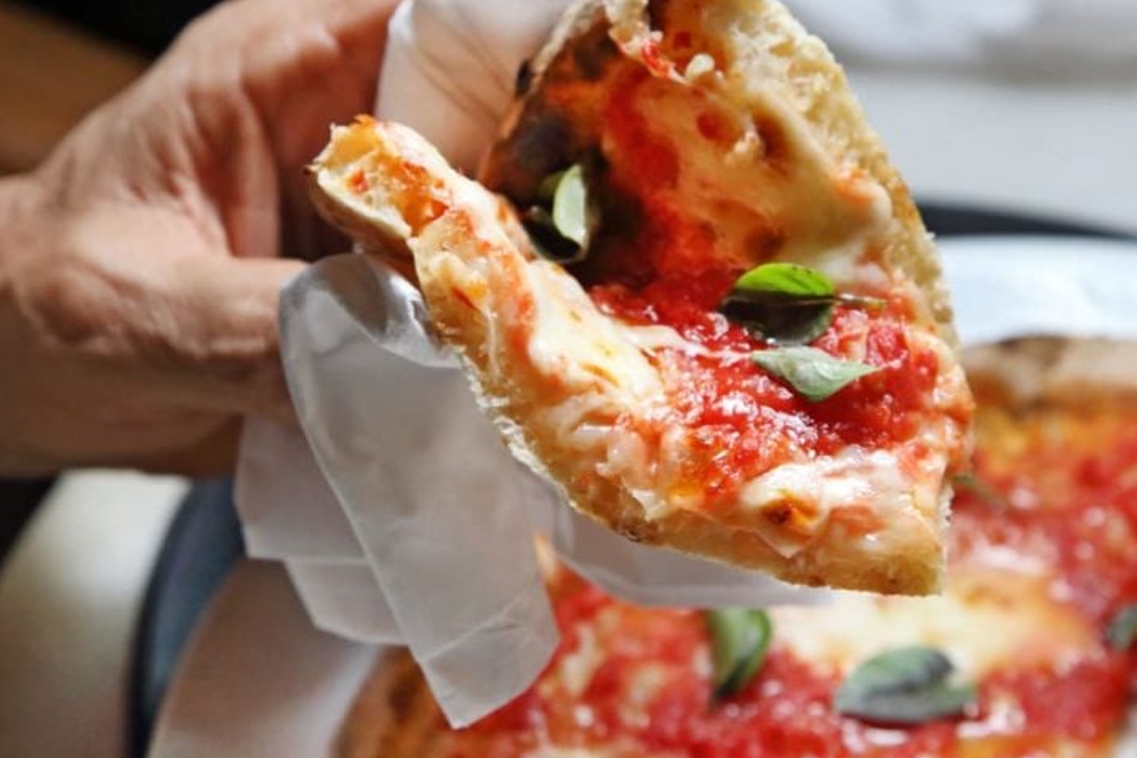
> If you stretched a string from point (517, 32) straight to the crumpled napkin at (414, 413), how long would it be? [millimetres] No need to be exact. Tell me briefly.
Around 86 mm, point to point.
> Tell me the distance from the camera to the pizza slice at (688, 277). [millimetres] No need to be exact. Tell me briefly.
586 mm.
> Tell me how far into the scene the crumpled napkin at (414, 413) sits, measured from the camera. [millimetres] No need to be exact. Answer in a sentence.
I'd say 616 mm.
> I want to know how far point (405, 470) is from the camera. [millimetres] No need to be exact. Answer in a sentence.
It's roughly 619 mm from the lens.
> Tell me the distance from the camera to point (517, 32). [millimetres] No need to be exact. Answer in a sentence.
I'd estimate 620 mm.
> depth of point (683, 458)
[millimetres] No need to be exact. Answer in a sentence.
It's roughly 543 mm from the lens.
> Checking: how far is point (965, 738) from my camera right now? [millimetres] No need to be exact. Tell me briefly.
696 mm.
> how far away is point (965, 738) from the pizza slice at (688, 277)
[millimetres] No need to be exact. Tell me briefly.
Close to 173 mm.
